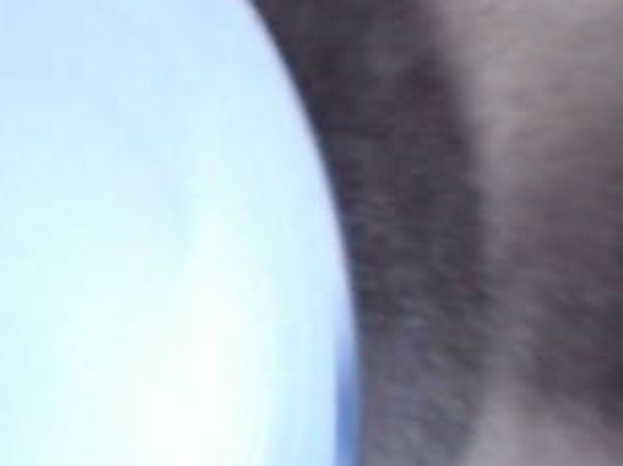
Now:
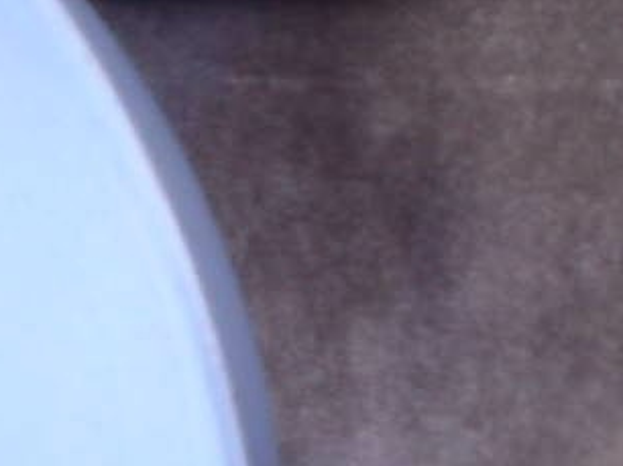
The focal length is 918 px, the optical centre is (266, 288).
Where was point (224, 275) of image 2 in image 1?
moved
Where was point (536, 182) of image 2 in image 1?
[618, 162]
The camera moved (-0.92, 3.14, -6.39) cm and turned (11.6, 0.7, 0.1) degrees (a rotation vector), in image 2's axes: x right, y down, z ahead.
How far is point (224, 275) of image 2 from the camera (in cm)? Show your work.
Same point in image 1: it moved, so can't triangulate
Depth by eye ≈ 9.7 cm
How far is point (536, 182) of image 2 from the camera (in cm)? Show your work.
Same point in image 1: (618, 162)
Lens distortion: small
Without the rotation = (618, 162) rotated by (-11.6, -0.7, -0.1) degrees = (603, 348)
Shift in y = 348 − 182 = 166 px
Pixels from centre = 348 − 288 = 60 px
Depth = (focal length × move down − pixels from centre × move ahead) / shift = (918 × 3.14 − 60 × (-6.39)) / 166 = (2882.52 − (-383.4)) / 166 = 3265.92 / 166 = 19.7 cm
